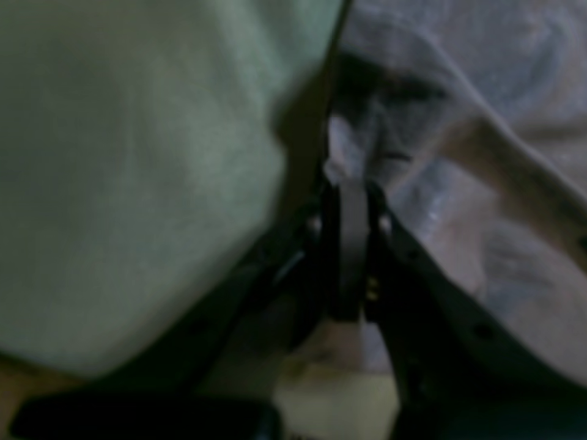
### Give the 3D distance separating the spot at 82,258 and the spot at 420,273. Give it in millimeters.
119 millimeters

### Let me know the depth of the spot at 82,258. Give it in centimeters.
13.0 centimeters

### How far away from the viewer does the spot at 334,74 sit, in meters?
0.130 meters

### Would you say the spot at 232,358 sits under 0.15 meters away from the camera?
yes

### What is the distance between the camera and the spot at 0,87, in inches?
4.7 inches

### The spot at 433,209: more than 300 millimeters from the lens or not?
no

